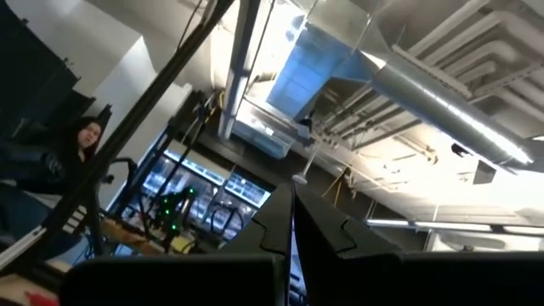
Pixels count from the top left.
Measured from the camera, the farther of the spot at (42, 99) and the spot at (142, 233) is the spot at (42, 99).
Measured from the camera, the spot at (515, 94) is 2.13 m away.
The camera depth at the spot at (149, 49) is 3.15 m.
Relative to the camera, the spot at (67, 98) sits at a depth of 2.35 m.
The range from the camera to the spot at (485, 101) is 2.31 m.
In this image, the depth of the spot at (81, 84) is roughly 2.44 m.
